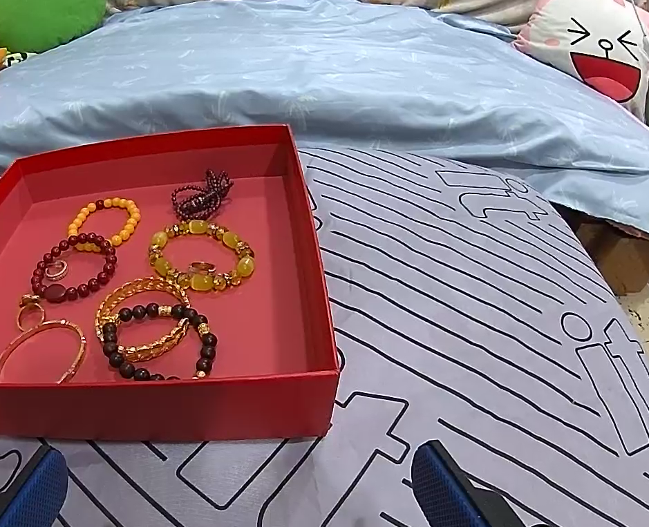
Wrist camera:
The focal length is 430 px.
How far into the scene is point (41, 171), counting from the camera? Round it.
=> Estimated at 0.31 m.
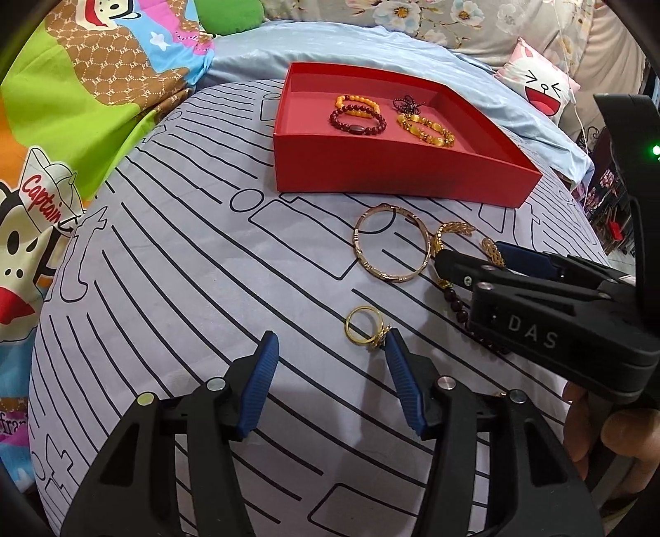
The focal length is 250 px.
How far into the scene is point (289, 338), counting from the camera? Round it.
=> Estimated at 0.13 m.
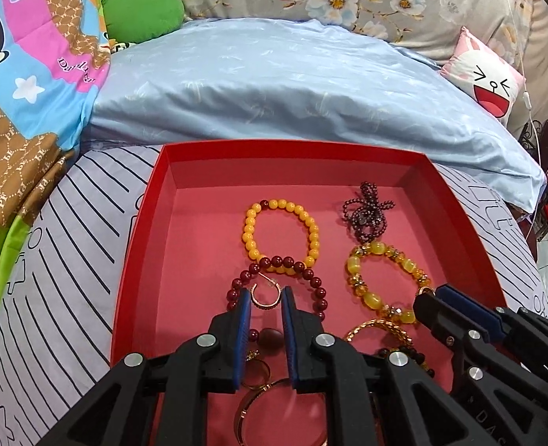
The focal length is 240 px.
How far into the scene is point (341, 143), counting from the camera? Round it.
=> Estimated at 0.19 m.
